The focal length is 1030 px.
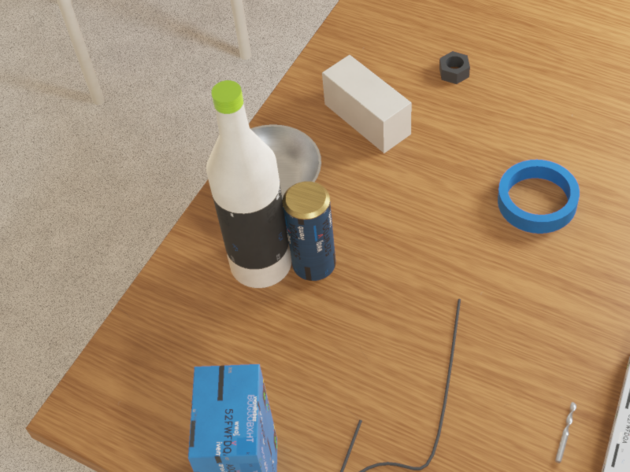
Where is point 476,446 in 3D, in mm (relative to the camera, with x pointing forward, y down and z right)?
(1100, 225, 173)

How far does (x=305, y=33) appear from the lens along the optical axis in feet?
8.542

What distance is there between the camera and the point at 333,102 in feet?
4.523

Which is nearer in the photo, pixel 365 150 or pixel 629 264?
pixel 629 264

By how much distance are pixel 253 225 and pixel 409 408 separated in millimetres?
265

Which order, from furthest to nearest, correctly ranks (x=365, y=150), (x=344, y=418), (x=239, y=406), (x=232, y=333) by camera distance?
(x=365, y=150), (x=232, y=333), (x=344, y=418), (x=239, y=406)

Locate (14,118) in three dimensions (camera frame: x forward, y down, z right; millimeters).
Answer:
(2503, -287, -731)

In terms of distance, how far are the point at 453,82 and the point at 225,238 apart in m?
0.427

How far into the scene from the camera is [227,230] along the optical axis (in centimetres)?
115.8

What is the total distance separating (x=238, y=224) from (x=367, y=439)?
27.3 centimetres

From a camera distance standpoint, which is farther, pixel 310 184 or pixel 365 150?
pixel 365 150

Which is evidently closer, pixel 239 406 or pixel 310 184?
pixel 239 406

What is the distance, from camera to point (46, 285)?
7.241 feet

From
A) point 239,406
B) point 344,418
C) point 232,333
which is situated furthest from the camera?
point 232,333

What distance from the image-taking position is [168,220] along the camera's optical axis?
2287 millimetres

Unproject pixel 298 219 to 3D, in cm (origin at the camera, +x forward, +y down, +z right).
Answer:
(113.5, -1.8, -1.9)

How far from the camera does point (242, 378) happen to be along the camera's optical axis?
0.973 metres

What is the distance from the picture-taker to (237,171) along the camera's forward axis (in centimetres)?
107.3

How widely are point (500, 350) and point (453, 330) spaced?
0.192ft

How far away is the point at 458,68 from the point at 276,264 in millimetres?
400

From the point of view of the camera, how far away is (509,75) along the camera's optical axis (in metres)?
1.412

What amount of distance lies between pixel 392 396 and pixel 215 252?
0.963 feet

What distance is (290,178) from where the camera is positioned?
1.327 meters
